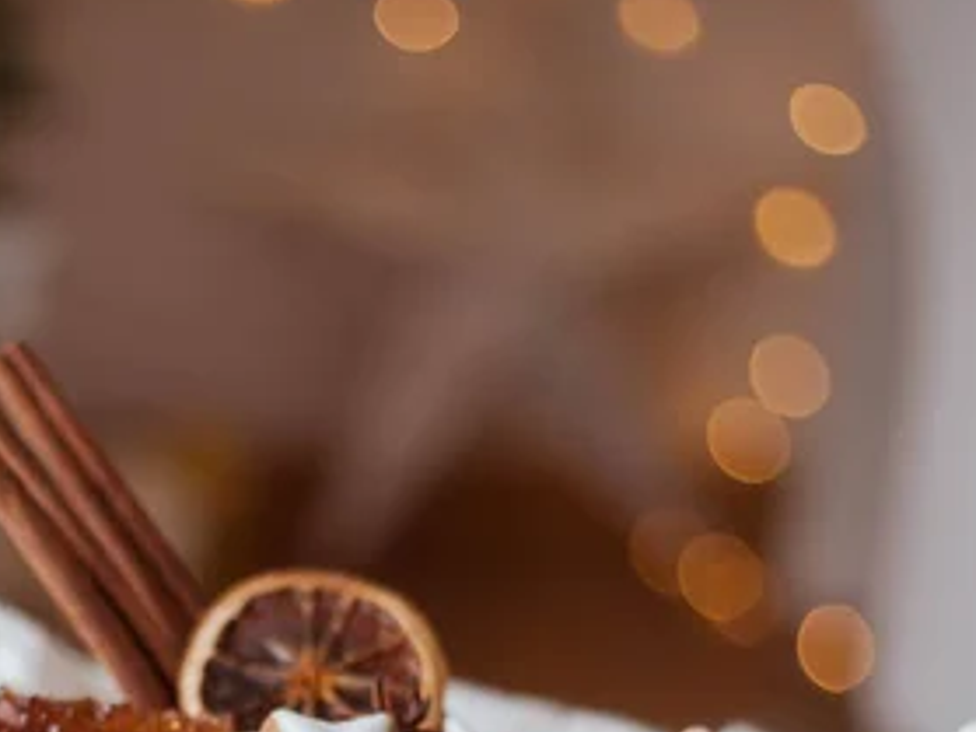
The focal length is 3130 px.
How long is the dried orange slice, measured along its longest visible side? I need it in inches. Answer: about 2.4 inches
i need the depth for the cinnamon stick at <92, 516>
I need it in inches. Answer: about 30.9 inches
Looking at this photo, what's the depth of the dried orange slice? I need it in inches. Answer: about 29.9 inches
